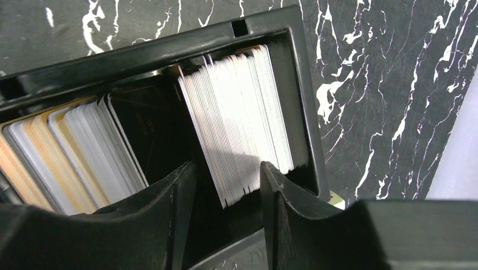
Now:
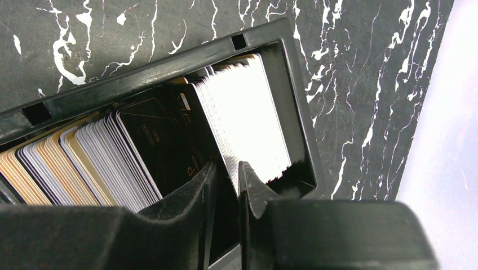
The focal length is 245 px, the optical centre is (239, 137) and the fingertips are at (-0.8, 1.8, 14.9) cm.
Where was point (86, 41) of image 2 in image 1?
[114, 16]
